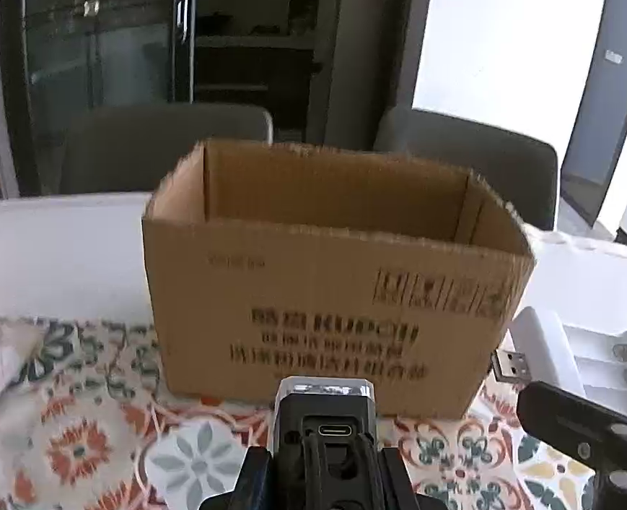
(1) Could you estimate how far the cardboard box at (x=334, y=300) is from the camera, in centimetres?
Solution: Approximately 25.9 cm.
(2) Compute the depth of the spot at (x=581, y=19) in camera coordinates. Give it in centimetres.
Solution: Around 116.1 cm.
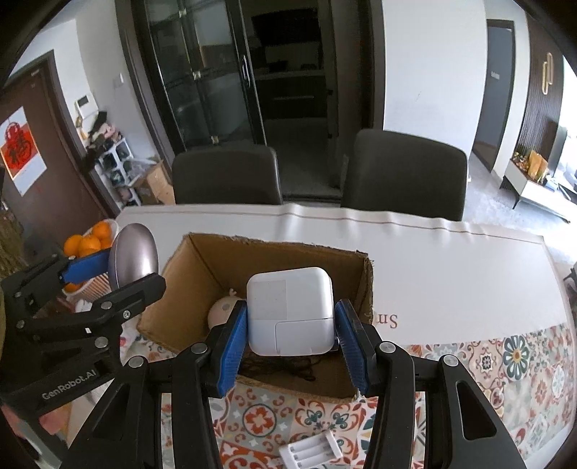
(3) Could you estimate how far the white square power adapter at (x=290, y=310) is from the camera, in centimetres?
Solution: Approximately 10.3 cm.
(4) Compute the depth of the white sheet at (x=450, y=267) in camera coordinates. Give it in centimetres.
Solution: Around 35.9 cm.
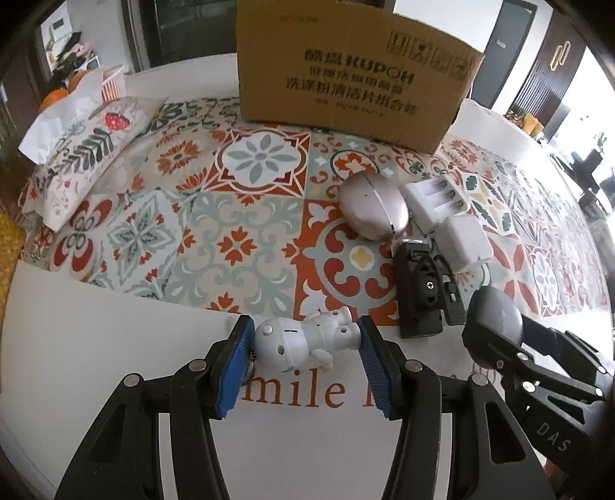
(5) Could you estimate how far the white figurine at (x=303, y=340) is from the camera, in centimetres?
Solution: Approximately 10.1 cm.
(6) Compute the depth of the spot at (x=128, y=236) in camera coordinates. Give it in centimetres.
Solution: Around 16.4 cm.
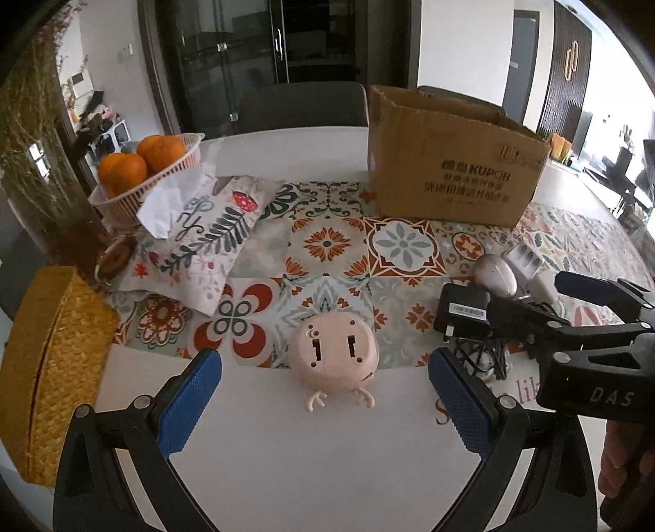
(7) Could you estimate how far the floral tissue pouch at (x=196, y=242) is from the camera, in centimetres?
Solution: Approximately 22.6 cm.
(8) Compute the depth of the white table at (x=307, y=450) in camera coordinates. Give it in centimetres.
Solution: Around 16.4 cm.
